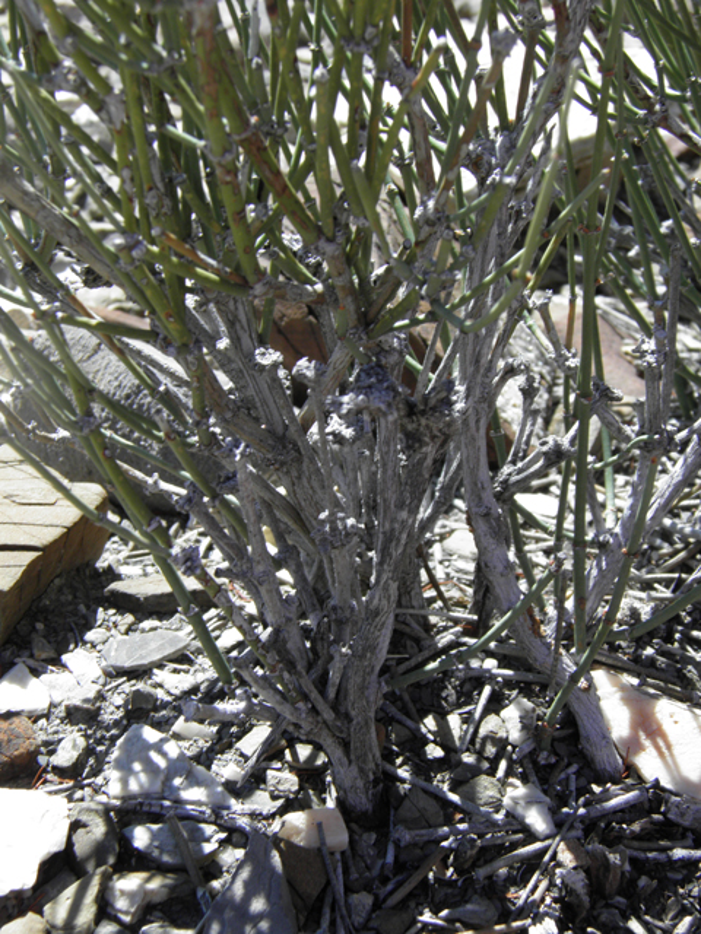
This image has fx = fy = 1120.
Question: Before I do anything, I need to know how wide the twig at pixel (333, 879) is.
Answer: The breadth of the twig at pixel (333, 879) is about 0.2cm.

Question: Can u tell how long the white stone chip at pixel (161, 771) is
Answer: Taking its longest dimension, the white stone chip at pixel (161, 771) measures about 4.0cm.

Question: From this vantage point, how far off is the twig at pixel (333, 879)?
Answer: The distance from the camera to the twig at pixel (333, 879) comes out to 32.6cm.

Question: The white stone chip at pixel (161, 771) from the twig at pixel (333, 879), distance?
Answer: As the crow flies, the white stone chip at pixel (161, 771) to the twig at pixel (333, 879) is 6.4cm.

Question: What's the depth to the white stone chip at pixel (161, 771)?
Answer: The white stone chip at pixel (161, 771) lies at roughly 34.9cm from the camera.

